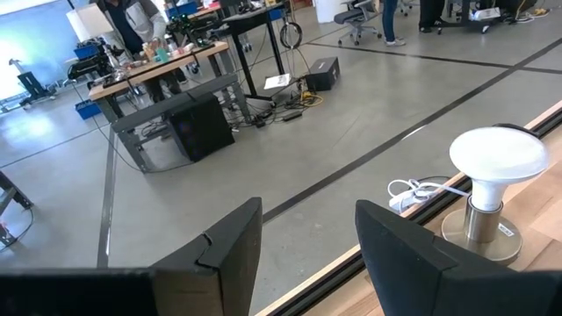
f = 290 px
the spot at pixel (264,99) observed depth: 3.12 meters
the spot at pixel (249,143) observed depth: 2.67 meters
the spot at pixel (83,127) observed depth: 4.41 meters
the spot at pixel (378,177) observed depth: 1.86 meters
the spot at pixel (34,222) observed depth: 2.50 meters
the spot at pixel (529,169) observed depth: 0.30 meters
